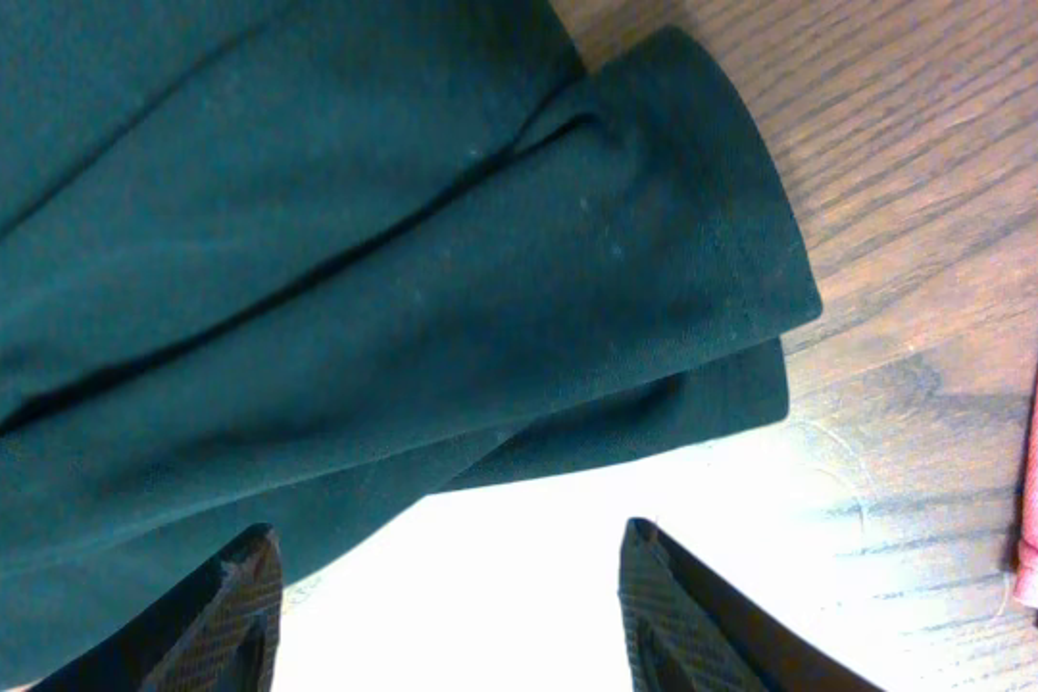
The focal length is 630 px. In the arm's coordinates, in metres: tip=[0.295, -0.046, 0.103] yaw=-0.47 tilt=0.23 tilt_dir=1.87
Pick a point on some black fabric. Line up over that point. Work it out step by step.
Black fabric: pixel (295, 266)
Going straight down, the gripper lands at: (504, 362)
Error right in the image ≈ -0.071 m
Error up in the image ≈ 0.029 m
Image right, in the arm's axes = (cos(yaw), sin(yaw)) = (cos(-0.47), sin(-0.47)) = (0.892, -0.453)
Image up, in the arm's axes = (-sin(yaw), cos(yaw)) = (0.453, 0.892)
Move = error right * image right + error up * image up = -0.071 * (0.892, -0.453) + 0.029 * (0.453, 0.892) = (-0.050, 0.058) m
New position = tip + move = (0.295, -0.046) + (-0.050, 0.058) = (0.245, 0.012) m
Length of the move = sqrt((-0.050)^2 + 0.058^2) = 0.077 m
Already lined up (within 0.02 m)? 0.077 >= 0.02, so no
